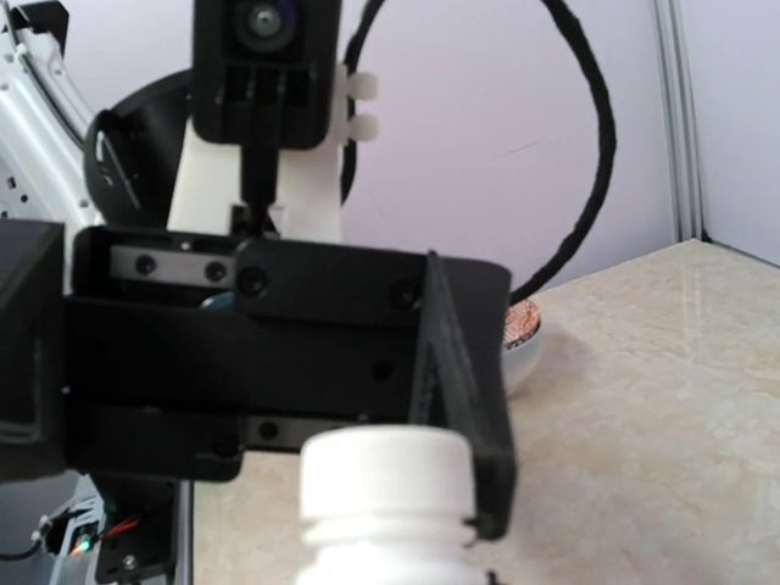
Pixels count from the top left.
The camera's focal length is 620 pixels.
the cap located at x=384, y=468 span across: 1 centimetre
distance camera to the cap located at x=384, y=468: 8 centimetres
